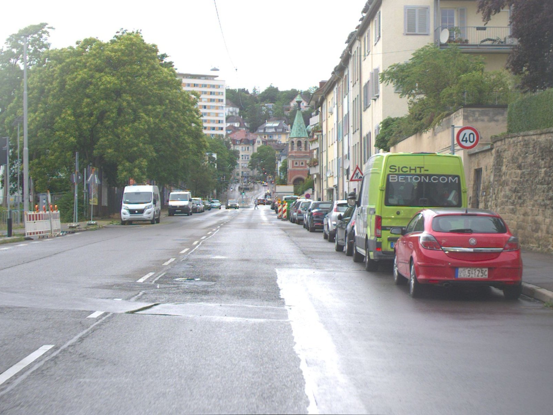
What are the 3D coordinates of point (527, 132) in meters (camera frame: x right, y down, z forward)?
(7.27, -2.15, 34.29)

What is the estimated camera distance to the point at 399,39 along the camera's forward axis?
67970 millimetres

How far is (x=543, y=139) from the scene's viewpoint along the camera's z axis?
32.3 metres

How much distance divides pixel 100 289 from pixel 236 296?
2.54 meters

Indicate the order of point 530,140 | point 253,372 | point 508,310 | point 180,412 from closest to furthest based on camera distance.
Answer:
point 180,412, point 253,372, point 508,310, point 530,140

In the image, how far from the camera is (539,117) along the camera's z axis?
3410 cm

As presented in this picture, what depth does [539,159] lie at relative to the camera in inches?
1280

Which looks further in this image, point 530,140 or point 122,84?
point 122,84

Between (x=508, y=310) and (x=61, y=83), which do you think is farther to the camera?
(x=61, y=83)

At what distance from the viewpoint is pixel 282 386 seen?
9475mm

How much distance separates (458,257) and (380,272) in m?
5.82

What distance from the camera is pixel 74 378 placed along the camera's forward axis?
9.75m

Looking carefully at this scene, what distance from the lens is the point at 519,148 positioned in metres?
35.0

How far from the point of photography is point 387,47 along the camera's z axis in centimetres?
7114

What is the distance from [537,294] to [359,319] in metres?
5.43

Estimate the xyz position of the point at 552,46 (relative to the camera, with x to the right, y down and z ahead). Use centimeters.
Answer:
(769, -445, 3294)

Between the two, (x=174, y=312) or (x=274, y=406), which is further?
(x=174, y=312)

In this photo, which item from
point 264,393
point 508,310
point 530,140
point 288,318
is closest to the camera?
point 264,393

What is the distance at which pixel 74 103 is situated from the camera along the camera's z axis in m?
77.6

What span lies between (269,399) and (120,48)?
71.9 metres

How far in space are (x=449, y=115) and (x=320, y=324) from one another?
30.9 meters

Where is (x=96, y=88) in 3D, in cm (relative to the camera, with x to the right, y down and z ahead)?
(-1165, -765, 7668)

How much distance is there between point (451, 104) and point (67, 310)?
3150 cm
